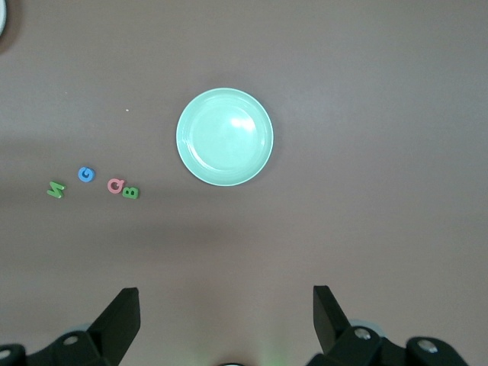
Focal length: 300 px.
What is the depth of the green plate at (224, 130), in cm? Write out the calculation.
True size ≈ 19.7 cm
Opposite edges: (224, 88), (224, 185)
Apparent size = 185 - 88 = 97 px
Depth = focal length * true size / apparent size = 300 * 19.7 / 97 = 60.9 cm
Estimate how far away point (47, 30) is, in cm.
60.1
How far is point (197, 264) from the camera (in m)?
0.67
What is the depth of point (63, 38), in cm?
60.2
